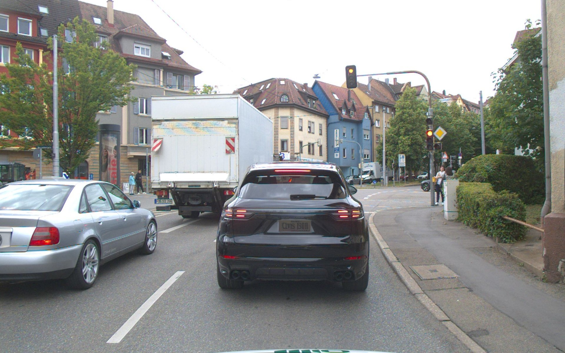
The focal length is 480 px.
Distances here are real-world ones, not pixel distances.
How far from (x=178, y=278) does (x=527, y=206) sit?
6592mm

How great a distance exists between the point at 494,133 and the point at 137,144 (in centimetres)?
4309

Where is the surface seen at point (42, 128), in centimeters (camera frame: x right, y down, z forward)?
(-1426, -248, 2771)

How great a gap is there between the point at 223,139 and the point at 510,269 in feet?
27.3

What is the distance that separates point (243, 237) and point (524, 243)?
5286 millimetres

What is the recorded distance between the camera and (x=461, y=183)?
1296 cm

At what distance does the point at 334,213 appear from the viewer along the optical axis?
17.9ft

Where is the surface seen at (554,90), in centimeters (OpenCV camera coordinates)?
(355, -105, 631)

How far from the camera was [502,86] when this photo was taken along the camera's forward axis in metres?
16.4

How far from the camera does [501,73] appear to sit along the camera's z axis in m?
16.7

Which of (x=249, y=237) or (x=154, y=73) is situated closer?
(x=249, y=237)

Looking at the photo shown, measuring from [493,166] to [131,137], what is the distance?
43985mm

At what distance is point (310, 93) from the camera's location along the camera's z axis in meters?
78.7

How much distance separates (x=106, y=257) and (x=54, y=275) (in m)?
1.36

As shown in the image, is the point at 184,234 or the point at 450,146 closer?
the point at 184,234

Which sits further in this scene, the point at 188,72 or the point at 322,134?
the point at 322,134

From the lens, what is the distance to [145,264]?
7.93 metres

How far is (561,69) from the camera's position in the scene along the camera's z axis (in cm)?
638

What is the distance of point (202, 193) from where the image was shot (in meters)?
15.0

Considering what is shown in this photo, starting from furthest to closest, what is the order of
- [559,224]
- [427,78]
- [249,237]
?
1. [427,78]
2. [559,224]
3. [249,237]

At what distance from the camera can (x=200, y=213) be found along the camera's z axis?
619 inches

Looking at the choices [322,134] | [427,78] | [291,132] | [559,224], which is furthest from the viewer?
[322,134]

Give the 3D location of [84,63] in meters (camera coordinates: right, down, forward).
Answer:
(-12.27, -6.36, 28.82)
